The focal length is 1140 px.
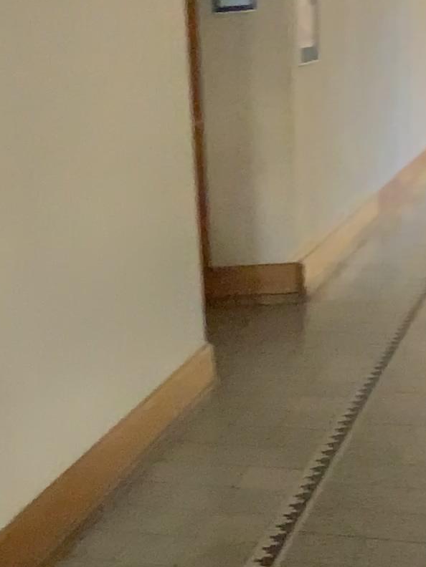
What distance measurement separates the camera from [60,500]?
3.32 metres

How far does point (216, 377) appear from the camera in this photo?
16.1 feet

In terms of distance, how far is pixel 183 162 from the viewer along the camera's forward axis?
4377 millimetres

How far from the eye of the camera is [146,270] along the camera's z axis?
4.02 m

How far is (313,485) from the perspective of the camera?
12.3 feet

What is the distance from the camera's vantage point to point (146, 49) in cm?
402

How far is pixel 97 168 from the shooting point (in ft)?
11.9

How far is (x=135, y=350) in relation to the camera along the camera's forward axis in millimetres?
3937
